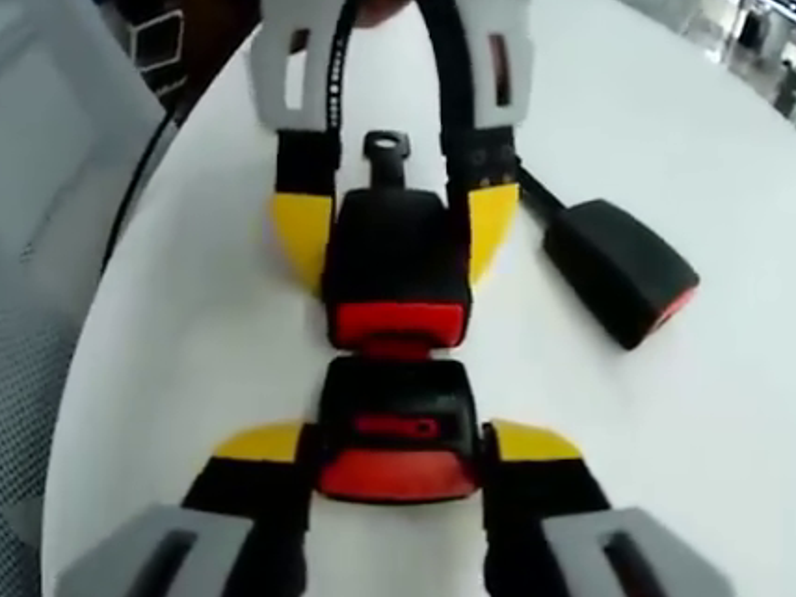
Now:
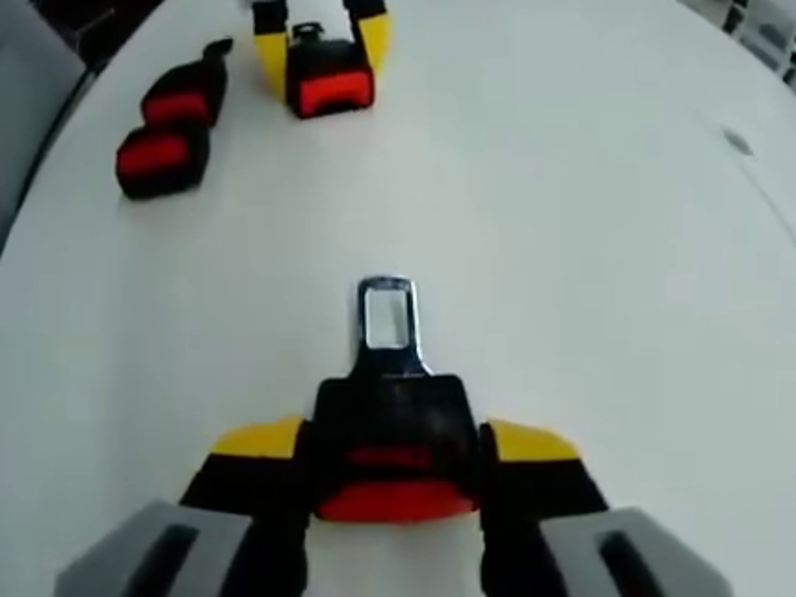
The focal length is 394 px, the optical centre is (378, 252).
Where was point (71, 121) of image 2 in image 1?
[136, 212]
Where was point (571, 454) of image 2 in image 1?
on the gripper
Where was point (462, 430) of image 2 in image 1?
on the gripper
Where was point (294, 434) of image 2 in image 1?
on the gripper
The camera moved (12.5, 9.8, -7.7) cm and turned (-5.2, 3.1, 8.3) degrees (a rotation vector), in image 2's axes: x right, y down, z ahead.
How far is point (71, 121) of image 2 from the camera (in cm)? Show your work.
Match in image 1: (136, 212)
Lens distortion: too large to triangulate
Estimated depth: about 25.7 cm
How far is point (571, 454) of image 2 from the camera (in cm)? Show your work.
Match in image 1: it moves with the camera, so can't triangulate
Estimated depth: about 7.8 cm
